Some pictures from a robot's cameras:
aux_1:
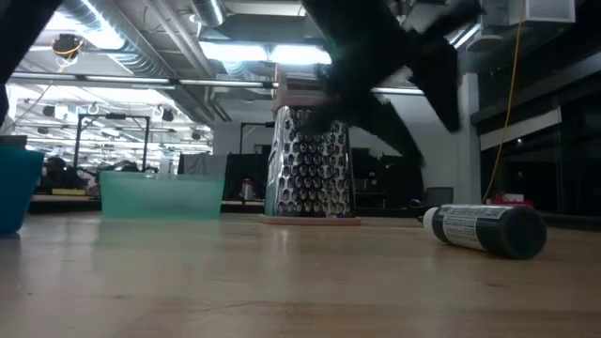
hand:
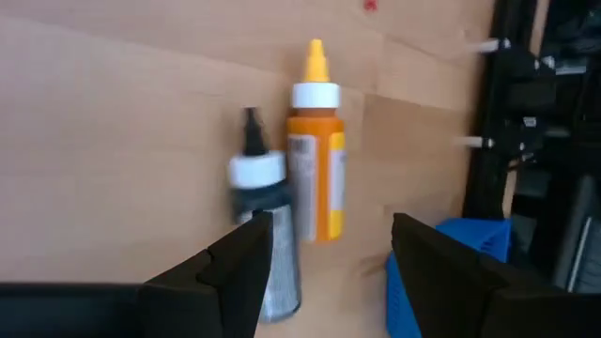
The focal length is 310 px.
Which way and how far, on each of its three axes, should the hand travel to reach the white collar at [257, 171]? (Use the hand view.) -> left by 1.3 in; up by 0.0 in; forward by 2.1 in
